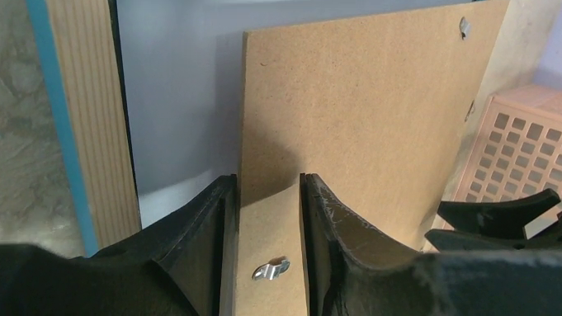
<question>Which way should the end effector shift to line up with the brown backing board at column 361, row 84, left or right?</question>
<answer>right</answer>
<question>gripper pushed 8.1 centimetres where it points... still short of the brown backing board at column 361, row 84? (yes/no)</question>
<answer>no</answer>
